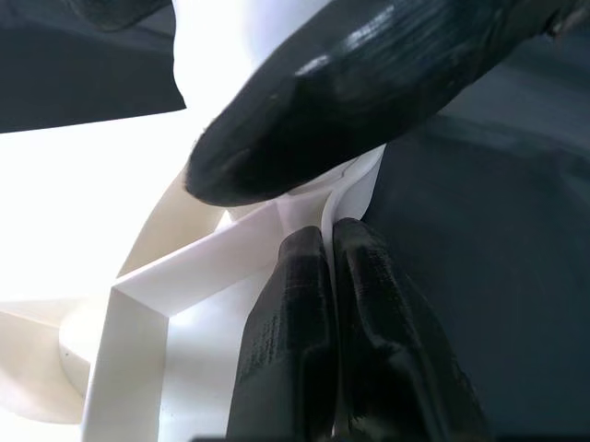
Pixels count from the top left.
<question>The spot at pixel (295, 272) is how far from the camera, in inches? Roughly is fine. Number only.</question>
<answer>3</answer>
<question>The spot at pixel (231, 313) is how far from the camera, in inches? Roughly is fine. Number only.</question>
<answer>6</answer>
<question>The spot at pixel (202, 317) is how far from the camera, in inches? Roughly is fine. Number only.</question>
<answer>6</answer>
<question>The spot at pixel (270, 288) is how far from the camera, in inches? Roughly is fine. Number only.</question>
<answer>3</answer>
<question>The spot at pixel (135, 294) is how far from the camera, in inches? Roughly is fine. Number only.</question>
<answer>5</answer>
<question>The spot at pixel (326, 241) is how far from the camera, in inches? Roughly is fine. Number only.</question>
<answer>3</answer>
